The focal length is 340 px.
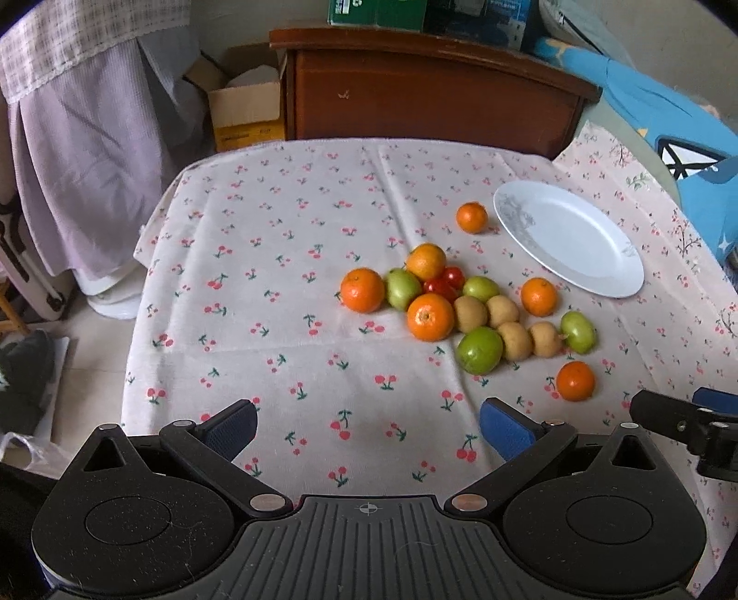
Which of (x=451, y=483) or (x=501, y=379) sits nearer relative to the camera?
(x=451, y=483)

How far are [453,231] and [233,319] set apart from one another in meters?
0.22

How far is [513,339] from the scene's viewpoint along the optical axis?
220mm

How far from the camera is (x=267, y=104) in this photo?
0.47 metres

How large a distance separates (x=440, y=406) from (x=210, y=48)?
0.86 metres

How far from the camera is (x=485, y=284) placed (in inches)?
9.94

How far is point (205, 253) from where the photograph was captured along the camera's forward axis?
0.27 m

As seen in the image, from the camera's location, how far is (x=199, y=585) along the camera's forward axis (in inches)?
1.40

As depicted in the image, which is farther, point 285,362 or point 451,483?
point 285,362

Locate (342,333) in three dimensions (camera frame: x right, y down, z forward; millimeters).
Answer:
(-19, 10, 238)

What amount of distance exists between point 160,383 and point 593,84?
25.37 inches

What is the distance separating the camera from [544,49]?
1.474 ft

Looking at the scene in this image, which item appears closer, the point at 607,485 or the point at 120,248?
the point at 607,485

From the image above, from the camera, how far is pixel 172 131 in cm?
42.8

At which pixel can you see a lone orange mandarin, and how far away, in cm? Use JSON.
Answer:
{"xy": [575, 381], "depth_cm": 20.1}

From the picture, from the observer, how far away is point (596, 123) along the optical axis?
391 mm

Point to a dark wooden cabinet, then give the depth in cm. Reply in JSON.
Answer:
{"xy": [429, 88], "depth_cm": 37.8}

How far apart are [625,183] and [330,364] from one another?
0.46 metres

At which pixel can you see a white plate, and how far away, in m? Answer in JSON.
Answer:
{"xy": [568, 236], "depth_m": 0.341}

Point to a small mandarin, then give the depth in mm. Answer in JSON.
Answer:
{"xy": [472, 217], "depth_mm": 309}

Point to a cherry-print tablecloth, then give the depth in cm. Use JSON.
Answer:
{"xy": [286, 286], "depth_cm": 25.9}

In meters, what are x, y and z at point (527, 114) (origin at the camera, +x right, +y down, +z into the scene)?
(0.239, -0.308, 0.414)
